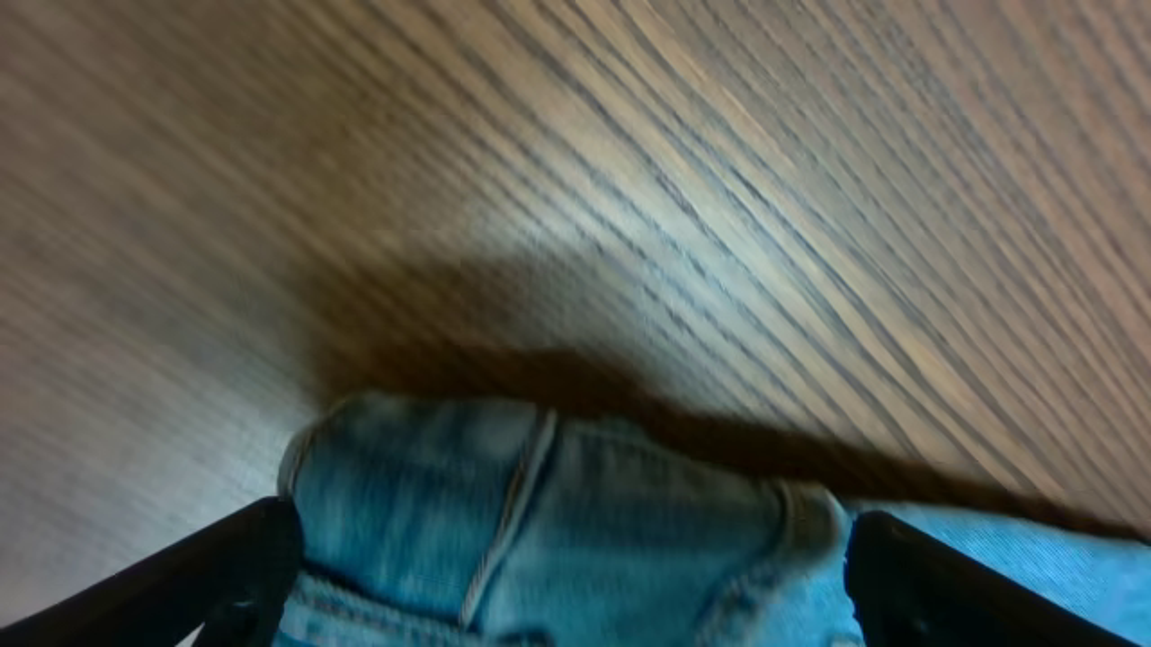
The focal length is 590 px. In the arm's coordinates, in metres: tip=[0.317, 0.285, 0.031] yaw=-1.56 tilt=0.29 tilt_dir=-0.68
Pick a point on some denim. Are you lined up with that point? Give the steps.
Denim: pixel (513, 527)
Spot straight below the gripper: (549, 459)
Gap right in the picture ~ -0.008 m
Gap up in the picture ~ -0.013 m
Picture right, in the arm's axes = (cos(yaw), sin(yaw)) = (cos(-1.56), sin(-1.56)) = (0.011, -1.000)
Picture up, in the arm's axes = (-sin(yaw), cos(yaw)) = (1.000, 0.011)
Move = gap right * picture right + gap up * picture up = -0.008 * (0.011, -1.000) + (-0.013) * (1.000, 0.011) = (-0.013, 0.008) m
New position = tip + move = (0.317, 0.285) + (-0.013, 0.008) = (0.304, 0.293) m
Distance to move = sqrt((-0.013)**2 + 0.008**2) = 0.015 m
Lined up (within 0.02 m)? 0.015 < 0.02, so yes
